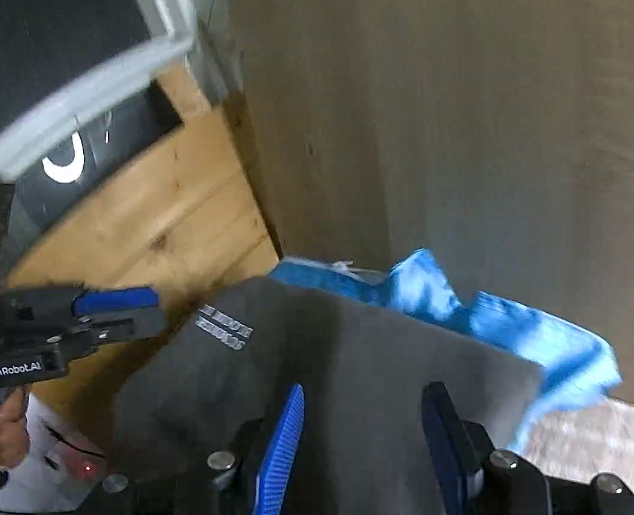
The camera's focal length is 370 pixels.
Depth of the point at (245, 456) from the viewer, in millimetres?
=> 73 mm.
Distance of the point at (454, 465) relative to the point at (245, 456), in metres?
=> 0.046 m.
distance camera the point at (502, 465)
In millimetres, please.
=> 57 mm.
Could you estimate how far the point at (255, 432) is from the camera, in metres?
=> 0.083 m.
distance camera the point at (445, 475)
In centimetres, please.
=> 6.8 cm.
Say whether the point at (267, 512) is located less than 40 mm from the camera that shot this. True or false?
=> False.
